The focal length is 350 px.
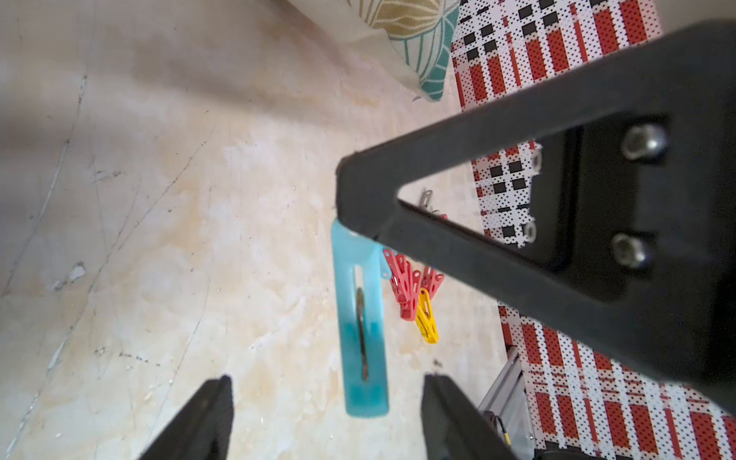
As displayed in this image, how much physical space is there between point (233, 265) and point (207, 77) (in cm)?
11.5

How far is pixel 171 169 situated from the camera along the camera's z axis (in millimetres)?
184

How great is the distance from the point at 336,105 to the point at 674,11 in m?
0.26

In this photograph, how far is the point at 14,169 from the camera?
12.6 cm

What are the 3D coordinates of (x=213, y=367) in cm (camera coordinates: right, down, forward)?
(-8.8, 7.2, 19.5)

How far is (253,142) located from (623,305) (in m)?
0.22

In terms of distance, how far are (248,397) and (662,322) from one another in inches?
7.98

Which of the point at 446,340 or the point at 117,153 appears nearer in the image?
the point at 117,153

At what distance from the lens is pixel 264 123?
24.6 centimetres

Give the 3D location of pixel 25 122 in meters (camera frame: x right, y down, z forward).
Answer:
(-0.148, -0.043, 0.130)

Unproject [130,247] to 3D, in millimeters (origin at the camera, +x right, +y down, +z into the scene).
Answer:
(-119, 8, 163)

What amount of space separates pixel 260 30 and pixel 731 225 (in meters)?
0.28

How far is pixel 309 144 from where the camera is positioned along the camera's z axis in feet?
0.94

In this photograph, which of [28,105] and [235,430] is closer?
[28,105]

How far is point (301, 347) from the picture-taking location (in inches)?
10.01

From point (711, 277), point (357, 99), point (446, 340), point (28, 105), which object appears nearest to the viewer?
point (711, 277)

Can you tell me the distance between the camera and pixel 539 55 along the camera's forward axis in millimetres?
648

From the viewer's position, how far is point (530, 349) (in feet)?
2.29

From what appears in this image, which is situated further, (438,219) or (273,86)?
(273,86)

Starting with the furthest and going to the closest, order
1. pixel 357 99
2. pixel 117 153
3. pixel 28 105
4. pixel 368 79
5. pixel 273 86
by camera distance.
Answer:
pixel 368 79, pixel 357 99, pixel 273 86, pixel 117 153, pixel 28 105

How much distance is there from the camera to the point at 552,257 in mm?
103

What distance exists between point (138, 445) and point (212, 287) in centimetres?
7.6

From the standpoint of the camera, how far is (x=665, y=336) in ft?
0.26
